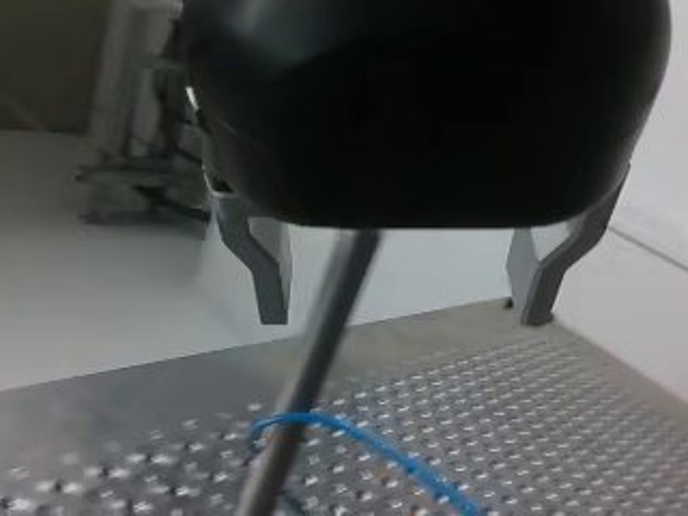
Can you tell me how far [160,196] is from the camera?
2053 mm

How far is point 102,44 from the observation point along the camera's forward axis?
7.790 ft

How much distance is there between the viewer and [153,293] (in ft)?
5.547

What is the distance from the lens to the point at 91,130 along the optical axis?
2.502 metres

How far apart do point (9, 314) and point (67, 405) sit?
1264 millimetres

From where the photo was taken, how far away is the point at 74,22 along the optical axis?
2.276 m

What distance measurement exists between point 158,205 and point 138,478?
1859mm

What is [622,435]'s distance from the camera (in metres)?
0.468

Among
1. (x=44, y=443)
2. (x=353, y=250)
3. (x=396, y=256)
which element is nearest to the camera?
(x=353, y=250)

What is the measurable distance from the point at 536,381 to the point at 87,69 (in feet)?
7.560

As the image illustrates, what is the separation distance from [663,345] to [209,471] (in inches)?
34.36

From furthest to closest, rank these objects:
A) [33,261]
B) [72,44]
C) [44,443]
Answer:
1. [72,44]
2. [33,261]
3. [44,443]

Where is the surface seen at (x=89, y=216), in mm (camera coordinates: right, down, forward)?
(-755, -124, 1962)

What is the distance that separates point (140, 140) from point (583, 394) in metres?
1.758

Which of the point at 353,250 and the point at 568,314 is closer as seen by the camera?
the point at 353,250

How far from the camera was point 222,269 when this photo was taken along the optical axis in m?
1.692

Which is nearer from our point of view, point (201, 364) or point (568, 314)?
point (201, 364)

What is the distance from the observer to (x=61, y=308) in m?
1.498

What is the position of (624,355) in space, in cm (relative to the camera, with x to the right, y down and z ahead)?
(43.9, 15.3, 101.3)

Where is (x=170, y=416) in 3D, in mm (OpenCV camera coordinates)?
(-83, 76, 315)

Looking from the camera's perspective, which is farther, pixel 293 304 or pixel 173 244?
pixel 173 244

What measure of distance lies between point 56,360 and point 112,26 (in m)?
1.431

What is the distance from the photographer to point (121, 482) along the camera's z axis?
0.268 m
